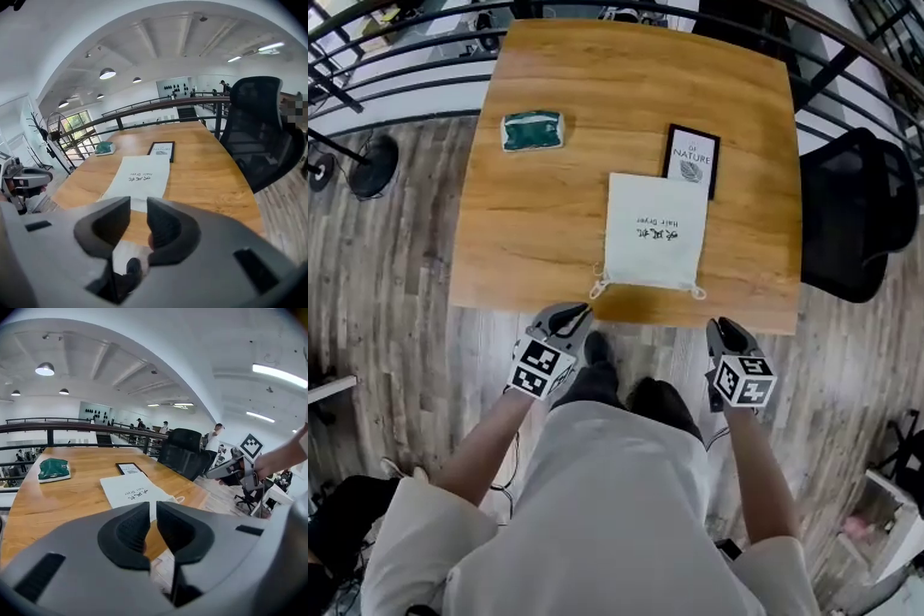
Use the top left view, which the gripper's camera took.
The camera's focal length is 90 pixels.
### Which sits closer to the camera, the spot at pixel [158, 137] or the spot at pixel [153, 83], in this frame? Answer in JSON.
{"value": "spot at pixel [158, 137]"}

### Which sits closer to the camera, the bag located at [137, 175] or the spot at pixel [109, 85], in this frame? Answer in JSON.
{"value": "bag located at [137, 175]"}

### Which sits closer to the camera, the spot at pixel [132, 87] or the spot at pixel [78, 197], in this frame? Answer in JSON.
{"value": "spot at pixel [78, 197]"}

